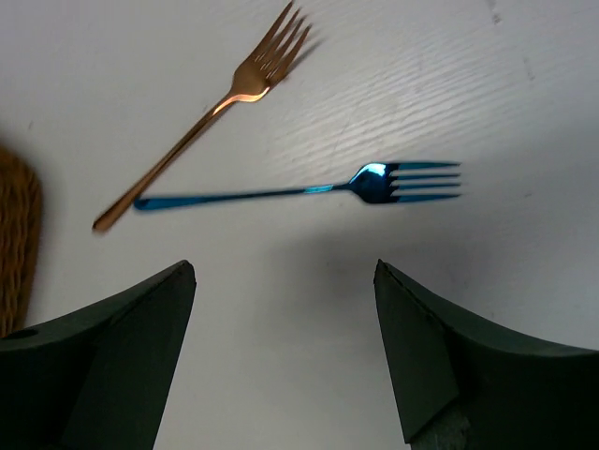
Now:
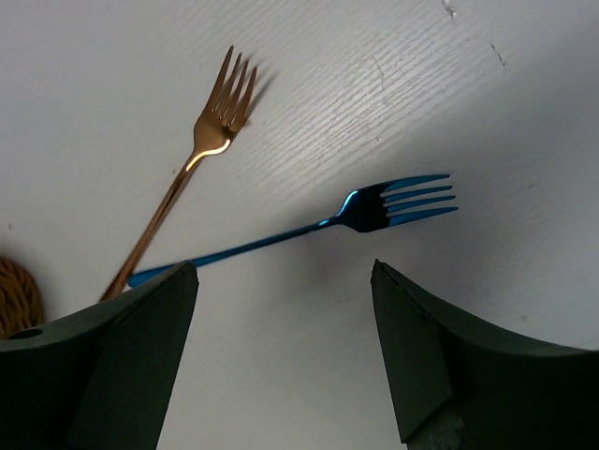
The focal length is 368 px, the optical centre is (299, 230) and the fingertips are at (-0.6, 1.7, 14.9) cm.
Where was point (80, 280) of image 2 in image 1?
[84, 193]
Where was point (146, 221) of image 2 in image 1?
[164, 152]
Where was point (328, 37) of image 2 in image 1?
[382, 17]
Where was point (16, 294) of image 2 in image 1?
[21, 189]
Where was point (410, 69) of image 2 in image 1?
[448, 64]
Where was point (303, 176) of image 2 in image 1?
[325, 140]
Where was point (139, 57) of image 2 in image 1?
out of view
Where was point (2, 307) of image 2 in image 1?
[4, 199]
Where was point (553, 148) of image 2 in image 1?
[556, 165]
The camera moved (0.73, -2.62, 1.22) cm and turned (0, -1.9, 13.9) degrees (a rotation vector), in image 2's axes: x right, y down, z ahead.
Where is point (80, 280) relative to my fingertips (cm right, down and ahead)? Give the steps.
Same point in image 1: (84, 193)
Lens distortion: small
With the camera's turn undone = (84, 193) rotated by (0, 1.9, -13.9) degrees = (97, 244)
Shift in y = 244 − 280 = -36 px
Pixels from centre = 244 − 230 = 14 px
Depth = (focal length × move down − pixels from centre × move ahead) / shift = (368 × (-2.62) − 14 × 1.22) / (-36) = (-964.16 − 17.08) / (-36) = -981.24 / (-36) = 27.3 cm
Right of the camera ≈ -16.6 cm
Down from the camera ≈ 3.7 cm
Offset = (right, down, depth) − fingertips = (-16.6, 3.7, 27.3) − (-0.6, 1.7, 14.9) = (-16.0, 2.0, 12.4) cm
Is that point where the fingertips would close? no
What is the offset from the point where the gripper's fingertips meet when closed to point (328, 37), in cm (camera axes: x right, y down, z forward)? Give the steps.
Same point in image 1: (382, 17)
Lens distortion: small
With the camera's turn undone = (382, 17) rotated by (0, 1.9, -13.9) degrees = (341, 1)
Shift in y = 1 − 37 = -36 px
Pixels from centre = 1 − 230 = -229 px
Depth = (focal length × move down − pixels from centre × move ahead) / shift = (368 × (-2.62) − (-229) × 1.22) / (-36) = (-964.16 − (-279.38)) / (-36) = -684.78 / (-36) = 19.0 cm
Right of the camera = (x − centre x) × depth / focal length = (328 − 299) × 19.0 / 368 = 1.5 cm
Down from the camera = (y − centre y) × depth / focal length = (37 − 230) × 19.0 / 368 = -10.0 cm
Offset = (right, down, depth) − fingertips = (1.5, -10.0, 19.0) − (-0.6, 1.7, 14.9) = (2.1, -11.7, 4.1) cm
Is that point where the fingertips would close? no
